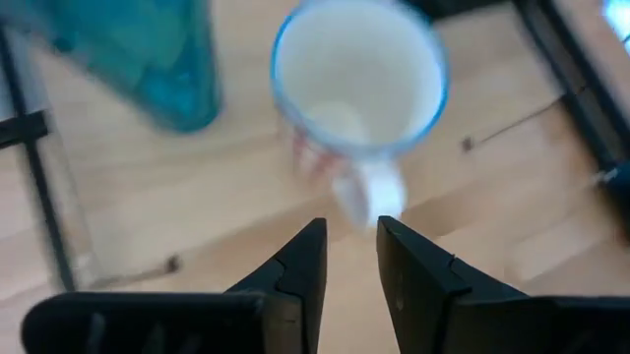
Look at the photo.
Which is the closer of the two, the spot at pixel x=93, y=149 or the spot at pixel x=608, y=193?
spot at pixel x=93, y=149
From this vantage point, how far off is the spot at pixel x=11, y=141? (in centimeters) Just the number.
35.0
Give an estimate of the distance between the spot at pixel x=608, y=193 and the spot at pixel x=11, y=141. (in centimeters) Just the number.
75.7
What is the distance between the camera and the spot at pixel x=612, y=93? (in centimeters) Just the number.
47.6
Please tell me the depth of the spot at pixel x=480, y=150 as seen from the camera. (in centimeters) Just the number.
43.2
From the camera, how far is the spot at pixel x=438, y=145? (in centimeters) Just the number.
42.5
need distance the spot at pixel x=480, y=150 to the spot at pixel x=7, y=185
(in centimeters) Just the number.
56.9
